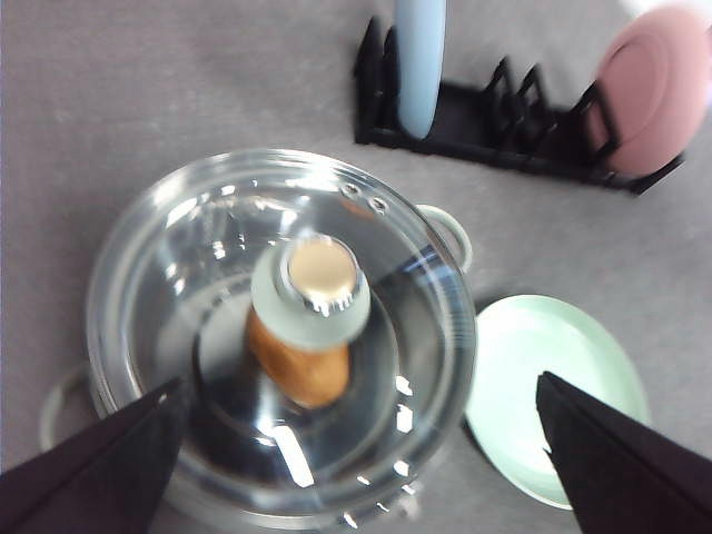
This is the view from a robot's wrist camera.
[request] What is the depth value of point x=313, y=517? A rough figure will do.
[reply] Looks like 11 in.
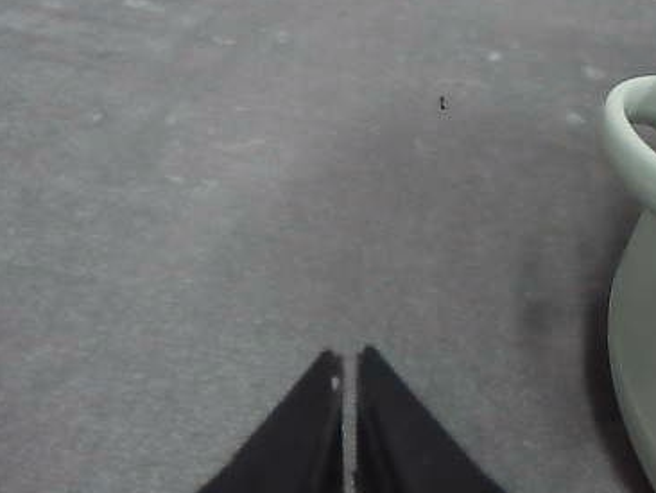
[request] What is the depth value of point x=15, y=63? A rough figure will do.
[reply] Looks like 18 in.
